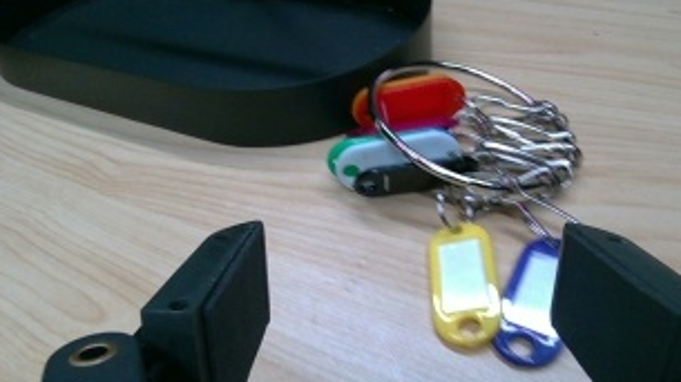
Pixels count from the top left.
- Should a planner that only sees the right half of the picture be able to grasp the black oval tray at (228, 56)?
A: no
B: yes
- A
- For the black oval tray at (228, 56) to come late in a sideways sweep across the picture, which side should the sweep start on, right or left?
A: right
B: left
- A
